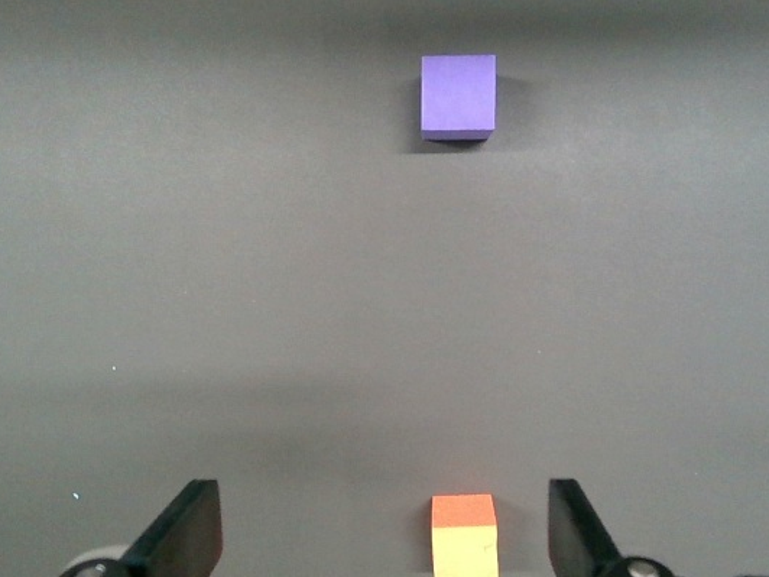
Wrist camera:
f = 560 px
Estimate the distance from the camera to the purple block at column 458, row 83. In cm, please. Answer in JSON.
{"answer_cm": 45.8}

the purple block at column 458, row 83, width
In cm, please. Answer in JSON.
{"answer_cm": 6.1}

